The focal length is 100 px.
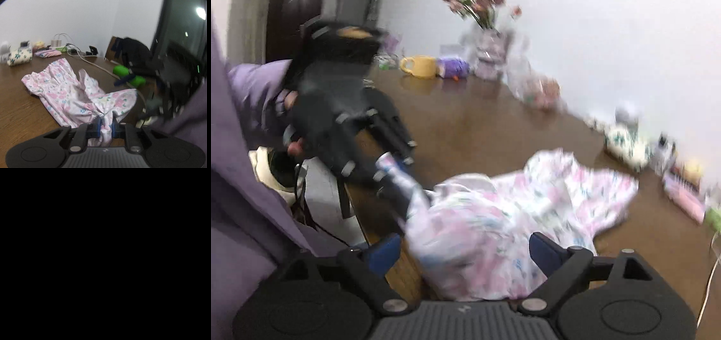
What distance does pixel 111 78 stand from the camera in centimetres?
41.2

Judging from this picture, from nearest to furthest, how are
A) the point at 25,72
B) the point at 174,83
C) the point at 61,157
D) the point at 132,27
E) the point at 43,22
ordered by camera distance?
1. the point at 61,157
2. the point at 174,83
3. the point at 25,72
4. the point at 43,22
5. the point at 132,27

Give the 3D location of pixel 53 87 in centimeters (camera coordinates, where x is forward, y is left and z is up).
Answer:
(25.2, 13.2, -0.6)

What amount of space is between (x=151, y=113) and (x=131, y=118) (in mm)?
82

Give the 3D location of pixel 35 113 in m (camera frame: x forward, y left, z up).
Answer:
(0.180, 0.148, -0.059)

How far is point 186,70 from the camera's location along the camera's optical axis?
0.525ft

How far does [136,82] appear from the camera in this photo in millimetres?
399

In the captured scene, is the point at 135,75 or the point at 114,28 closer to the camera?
the point at 135,75

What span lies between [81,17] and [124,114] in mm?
978

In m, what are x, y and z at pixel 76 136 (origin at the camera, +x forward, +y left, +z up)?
(0.072, 0.022, -0.042)

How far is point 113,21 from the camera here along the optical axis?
3.920ft

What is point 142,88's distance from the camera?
0.40 metres

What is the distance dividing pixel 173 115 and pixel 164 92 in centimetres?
5.0

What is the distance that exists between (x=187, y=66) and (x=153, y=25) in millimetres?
1181

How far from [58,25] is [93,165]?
899 mm

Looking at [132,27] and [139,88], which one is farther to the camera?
[132,27]

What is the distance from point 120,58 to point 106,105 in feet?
2.94

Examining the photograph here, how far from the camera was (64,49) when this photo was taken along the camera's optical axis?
0.68m

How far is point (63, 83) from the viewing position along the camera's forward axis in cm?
26.8

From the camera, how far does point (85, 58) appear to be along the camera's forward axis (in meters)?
0.61

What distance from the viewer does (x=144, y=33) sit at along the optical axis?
108.6 cm

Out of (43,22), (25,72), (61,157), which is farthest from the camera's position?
(43,22)
